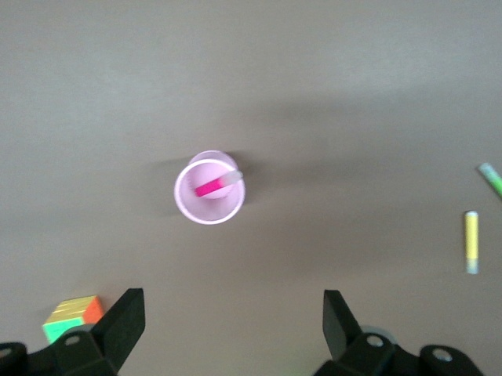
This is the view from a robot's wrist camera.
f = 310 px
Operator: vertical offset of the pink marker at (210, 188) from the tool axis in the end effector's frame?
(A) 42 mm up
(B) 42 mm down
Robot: A
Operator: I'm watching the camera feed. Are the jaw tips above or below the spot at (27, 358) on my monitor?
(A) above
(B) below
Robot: A
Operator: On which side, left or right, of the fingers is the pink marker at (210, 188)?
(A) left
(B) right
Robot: A
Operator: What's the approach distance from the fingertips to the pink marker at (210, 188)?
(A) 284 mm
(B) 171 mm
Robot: A
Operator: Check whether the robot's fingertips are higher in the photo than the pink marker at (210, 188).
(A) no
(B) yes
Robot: A
